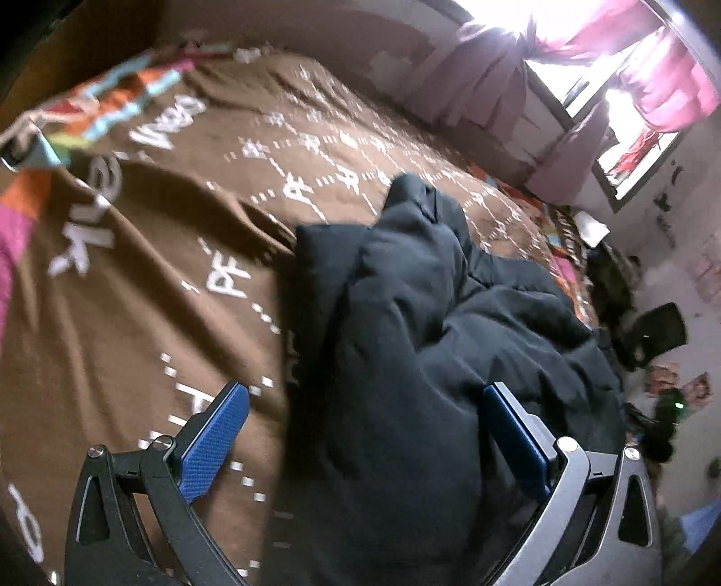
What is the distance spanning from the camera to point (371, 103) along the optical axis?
0.683m

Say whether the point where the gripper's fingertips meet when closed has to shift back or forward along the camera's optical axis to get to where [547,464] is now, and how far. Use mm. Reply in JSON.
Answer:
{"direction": "back", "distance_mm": 73}

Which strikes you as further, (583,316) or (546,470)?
(583,316)

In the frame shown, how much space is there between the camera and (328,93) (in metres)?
0.469

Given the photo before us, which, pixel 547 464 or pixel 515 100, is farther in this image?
pixel 515 100

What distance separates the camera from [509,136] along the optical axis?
2.806 ft

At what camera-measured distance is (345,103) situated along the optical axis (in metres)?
0.503

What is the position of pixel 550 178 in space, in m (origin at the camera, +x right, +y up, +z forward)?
(0.883, 0.590, 0.978)

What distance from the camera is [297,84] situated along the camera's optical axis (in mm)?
419

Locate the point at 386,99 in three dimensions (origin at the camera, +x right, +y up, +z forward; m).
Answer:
(0.082, 0.696, 0.751)

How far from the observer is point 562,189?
1.012m

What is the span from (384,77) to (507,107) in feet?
1.538

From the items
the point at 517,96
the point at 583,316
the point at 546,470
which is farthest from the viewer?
the point at 583,316

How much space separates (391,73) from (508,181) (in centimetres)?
71.5

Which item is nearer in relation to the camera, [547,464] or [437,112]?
[547,464]

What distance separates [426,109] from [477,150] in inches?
11.79

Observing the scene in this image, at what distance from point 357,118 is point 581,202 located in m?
1.432

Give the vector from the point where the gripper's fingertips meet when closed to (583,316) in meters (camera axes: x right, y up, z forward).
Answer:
(0.865, -0.014, 0.700)

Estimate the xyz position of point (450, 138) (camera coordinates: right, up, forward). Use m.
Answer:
(0.321, 0.605, 0.842)

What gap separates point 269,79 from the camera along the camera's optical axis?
1.271 feet

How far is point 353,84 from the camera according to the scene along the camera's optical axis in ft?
2.350

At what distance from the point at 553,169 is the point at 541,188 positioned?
0.116m

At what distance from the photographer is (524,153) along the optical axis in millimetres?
942

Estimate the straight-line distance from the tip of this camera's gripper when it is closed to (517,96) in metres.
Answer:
1.148

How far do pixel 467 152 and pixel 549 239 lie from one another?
0.513 m

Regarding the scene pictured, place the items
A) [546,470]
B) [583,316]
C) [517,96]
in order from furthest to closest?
[583,316]
[517,96]
[546,470]
